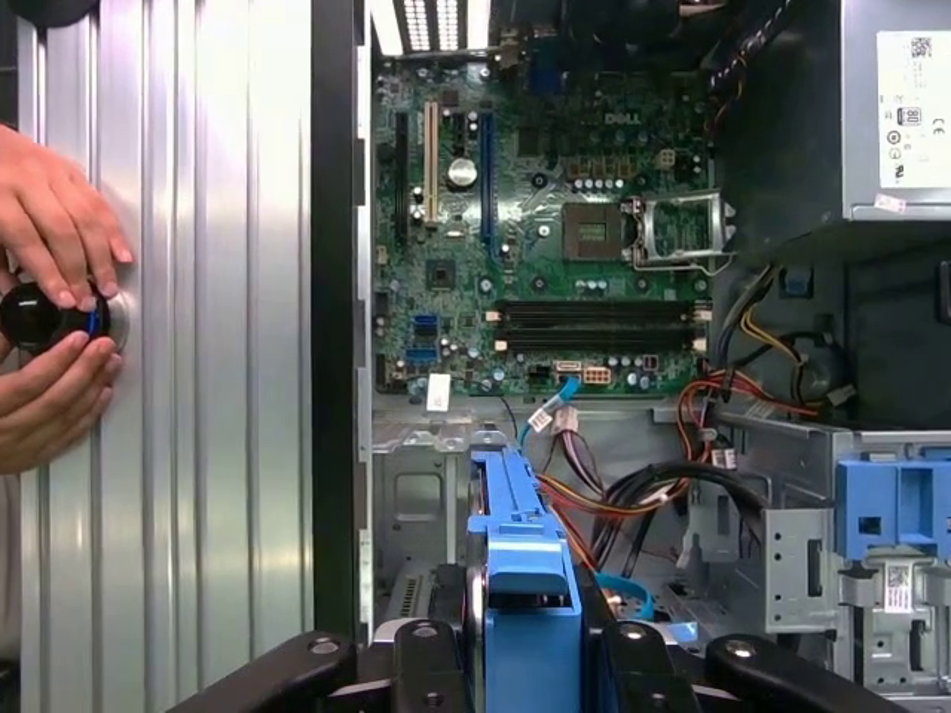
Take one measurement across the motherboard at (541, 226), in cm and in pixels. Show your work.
True size ≈ 23.1 cm
Endpoints: (540, 393), (543, 78)
Size in pixels = √((543 - 540)² + (393 - 78)²) = 315 px
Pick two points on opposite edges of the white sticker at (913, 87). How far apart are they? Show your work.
True size ≈ 7.7 cm
Endpoints: (913, 31), (913, 187)
Size in pixels = 187 - 31 = 156 px
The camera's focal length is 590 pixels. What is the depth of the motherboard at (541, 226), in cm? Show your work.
Depth = focal length × true size / size in pixels = 590 × 23.1 / 315 = 43.3 cm
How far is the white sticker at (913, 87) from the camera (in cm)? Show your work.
Depth = focal length × true size / size in pixels = 590 × 7.7 / 156 = 29.1 cm
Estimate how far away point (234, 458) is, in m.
0.444
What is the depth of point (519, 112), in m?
0.429
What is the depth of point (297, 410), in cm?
44.5
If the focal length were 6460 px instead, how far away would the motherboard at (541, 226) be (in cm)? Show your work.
Depth = focal length × true size / size in pixels = 6460 × 23.1 / 315 = 473.7 cm
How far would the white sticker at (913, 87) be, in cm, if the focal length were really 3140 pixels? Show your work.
Depth = focal length × true size / size in pixels = 3140 × 7.7 / 156 = 155.0 cm
